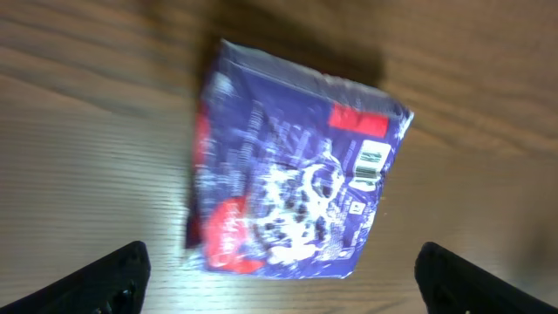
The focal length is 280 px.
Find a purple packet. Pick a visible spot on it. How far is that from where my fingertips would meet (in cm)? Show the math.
Where the fingertips would meet: at (278, 257), depth ≈ 9.5 cm
Purple packet: at (301, 129), depth ≈ 14.5 cm
Forward = object depth - fingertip depth = 14.5 - 9.5 = 5.0 cm
Right of the fingertips ≈ 1.1 cm
Down from the fingertips ≈ -4.8 cm
Total distance = √(forward² + right² + down²) = √(5.0² + 1.1² + (-4.8)²) = 7.0 cm
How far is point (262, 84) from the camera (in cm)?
13.5
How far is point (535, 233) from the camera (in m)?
0.340
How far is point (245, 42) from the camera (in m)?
0.177
